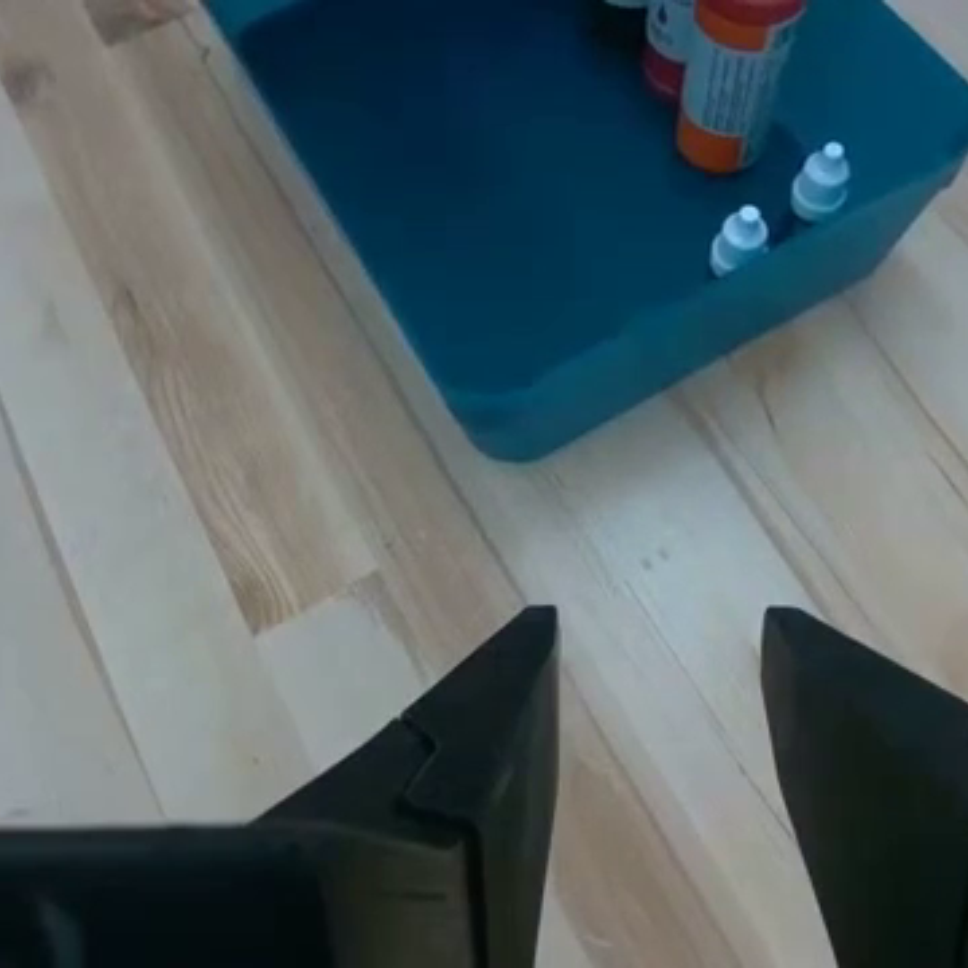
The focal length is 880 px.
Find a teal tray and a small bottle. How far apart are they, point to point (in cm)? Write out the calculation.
Teal tray: pixel (477, 125), depth ~ 34.4 cm
Small bottle: pixel (732, 65), depth ~ 28.4 cm
Gap across the image ~ 9.1 cm
Depth gap = 34.4 - 28.4 = 6.0 cm
Total distance = sqrt(gap across the image**2 + depth gap**2) = sqrt(9.1**2 + 6.0**2) = 10.9 cm
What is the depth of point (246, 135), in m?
0.34
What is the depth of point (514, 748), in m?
0.07
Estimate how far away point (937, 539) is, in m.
0.28
